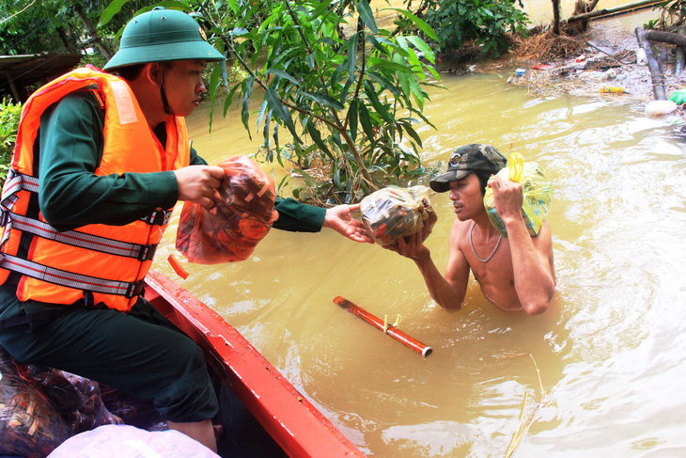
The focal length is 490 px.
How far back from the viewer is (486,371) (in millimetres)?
2541

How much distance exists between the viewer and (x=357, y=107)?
330cm

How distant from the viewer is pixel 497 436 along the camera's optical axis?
7.12 feet

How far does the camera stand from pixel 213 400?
1905 mm

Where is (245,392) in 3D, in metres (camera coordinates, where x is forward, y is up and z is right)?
(2.09, -0.70, -0.41)

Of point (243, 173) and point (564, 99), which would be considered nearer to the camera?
point (243, 173)

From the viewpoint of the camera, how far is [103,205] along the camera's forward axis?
4.55ft

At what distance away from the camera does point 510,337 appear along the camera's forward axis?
2678 mm

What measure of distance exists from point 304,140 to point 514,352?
13.8ft

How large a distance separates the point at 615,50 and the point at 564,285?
590cm

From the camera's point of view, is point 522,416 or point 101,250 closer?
point 101,250

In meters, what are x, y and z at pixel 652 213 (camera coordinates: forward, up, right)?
(3.53, 0.12, 2.23)

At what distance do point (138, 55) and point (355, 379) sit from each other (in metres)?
1.91

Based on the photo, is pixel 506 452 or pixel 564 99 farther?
pixel 564 99

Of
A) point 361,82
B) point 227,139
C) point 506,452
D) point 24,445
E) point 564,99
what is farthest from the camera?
point 227,139

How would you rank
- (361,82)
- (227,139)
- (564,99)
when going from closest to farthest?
(361,82) < (564,99) < (227,139)

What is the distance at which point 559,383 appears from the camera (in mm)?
2369

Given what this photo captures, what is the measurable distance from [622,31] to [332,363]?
8.23 meters

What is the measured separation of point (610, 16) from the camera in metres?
9.27

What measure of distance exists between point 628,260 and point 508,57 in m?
6.35

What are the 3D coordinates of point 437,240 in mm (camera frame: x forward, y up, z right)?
(3920, -90, 756)

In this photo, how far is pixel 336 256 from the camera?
3979mm

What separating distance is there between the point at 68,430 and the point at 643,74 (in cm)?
707
